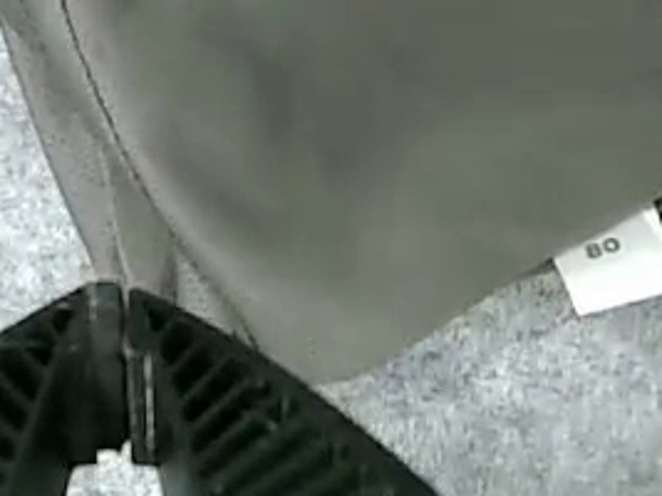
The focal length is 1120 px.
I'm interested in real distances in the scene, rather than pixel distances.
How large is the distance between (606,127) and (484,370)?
4.3cm

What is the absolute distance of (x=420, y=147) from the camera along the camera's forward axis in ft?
0.537

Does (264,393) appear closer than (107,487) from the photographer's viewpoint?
Yes

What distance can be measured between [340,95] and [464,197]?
2.3 centimetres

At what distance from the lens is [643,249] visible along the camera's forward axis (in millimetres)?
180

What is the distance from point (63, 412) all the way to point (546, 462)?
0.314 ft

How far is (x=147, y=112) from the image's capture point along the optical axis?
0.153 metres

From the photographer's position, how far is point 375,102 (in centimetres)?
16.2

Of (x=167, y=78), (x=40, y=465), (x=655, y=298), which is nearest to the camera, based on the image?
(x=40, y=465)

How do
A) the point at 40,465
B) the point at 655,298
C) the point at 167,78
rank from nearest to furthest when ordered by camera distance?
the point at 40,465 < the point at 167,78 < the point at 655,298

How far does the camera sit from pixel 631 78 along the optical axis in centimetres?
16.5

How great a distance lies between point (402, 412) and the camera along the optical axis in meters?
0.183

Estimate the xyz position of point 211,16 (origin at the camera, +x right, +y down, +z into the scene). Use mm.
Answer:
(-16, -32, 155)

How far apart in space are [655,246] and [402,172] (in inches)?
1.67

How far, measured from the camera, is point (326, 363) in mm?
167

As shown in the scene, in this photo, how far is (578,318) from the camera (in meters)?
0.184

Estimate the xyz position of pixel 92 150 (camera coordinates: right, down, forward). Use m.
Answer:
(-0.035, -0.014, 0.162)

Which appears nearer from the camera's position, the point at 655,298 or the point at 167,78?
the point at 167,78

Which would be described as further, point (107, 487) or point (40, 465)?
point (107, 487)

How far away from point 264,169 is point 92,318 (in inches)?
1.76

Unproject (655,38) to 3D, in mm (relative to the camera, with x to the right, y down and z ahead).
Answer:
(45, -30, 165)

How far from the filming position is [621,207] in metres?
0.168

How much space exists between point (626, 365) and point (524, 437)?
0.063ft
